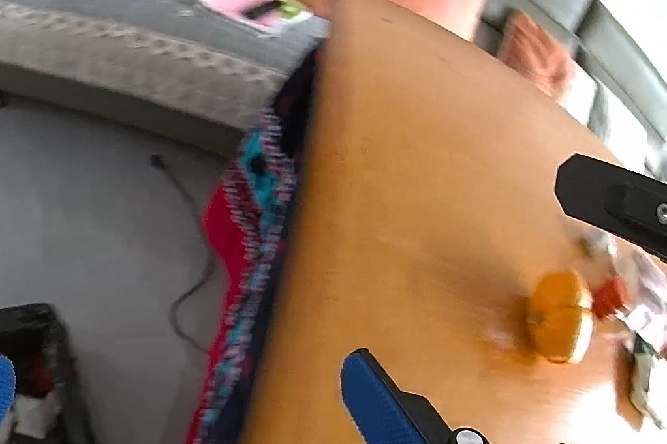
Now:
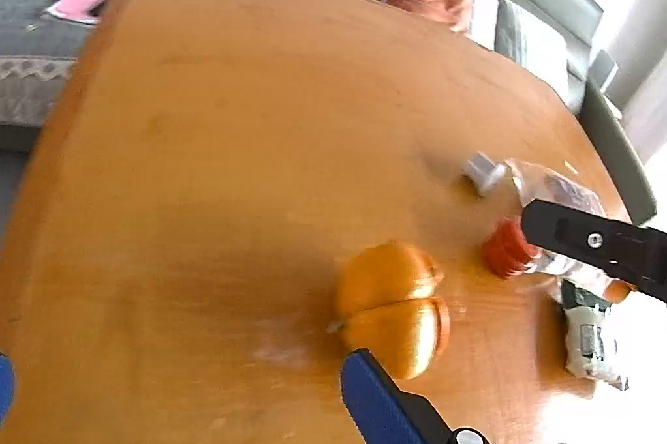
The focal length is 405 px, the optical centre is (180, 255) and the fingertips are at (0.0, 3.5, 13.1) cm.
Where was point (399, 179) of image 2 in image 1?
[547, 229]
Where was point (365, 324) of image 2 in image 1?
[555, 319]
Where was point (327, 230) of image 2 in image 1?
[513, 255]
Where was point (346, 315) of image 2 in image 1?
[538, 313]
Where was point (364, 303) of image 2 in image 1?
[554, 305]
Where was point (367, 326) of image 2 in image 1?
[556, 320]
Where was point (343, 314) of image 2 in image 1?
[535, 313]
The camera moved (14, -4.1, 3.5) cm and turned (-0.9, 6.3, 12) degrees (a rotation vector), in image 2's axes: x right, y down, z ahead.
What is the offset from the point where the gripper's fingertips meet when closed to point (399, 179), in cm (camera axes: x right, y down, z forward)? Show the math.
Match in image 1: (547, 229)
Lens distortion: too large to triangulate
Depth ≈ 25.7 cm
Right of the camera ≈ 15.8 cm
Down from the camera ≈ -5.5 cm
From the fingertips = (right, down, depth) − fingertips = (15.8, -5.5, 25.7) − (0.0, 3.5, 13.1) = (15.8, -9.0, 12.6) cm
If I closed now, would that point be between the fingertips? no
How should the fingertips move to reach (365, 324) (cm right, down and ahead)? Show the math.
Match in image 1: (555, 319)
Lens distortion: too large to triangulate
Depth ≈ 16.0 cm
Right of the camera ≈ 8.0 cm
Down from the camera ≈ 3.0 cm
From the fingertips = (right, down, depth) − fingertips = (8.0, 3.0, 16.0) − (0.0, 3.5, 13.1) = (8.0, -0.5, 2.9) cm
If I closed now, would that point be between the fingertips? no
